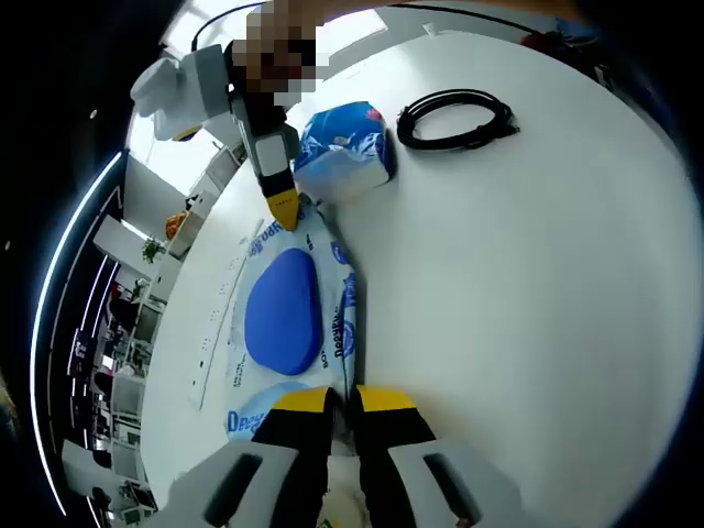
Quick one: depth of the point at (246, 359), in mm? 194 mm.
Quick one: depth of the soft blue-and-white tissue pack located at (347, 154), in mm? 187 mm.
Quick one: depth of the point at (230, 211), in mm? 573 mm.
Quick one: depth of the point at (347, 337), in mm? 139 mm.
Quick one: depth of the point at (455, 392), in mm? 99 mm.
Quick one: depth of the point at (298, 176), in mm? 213 mm.
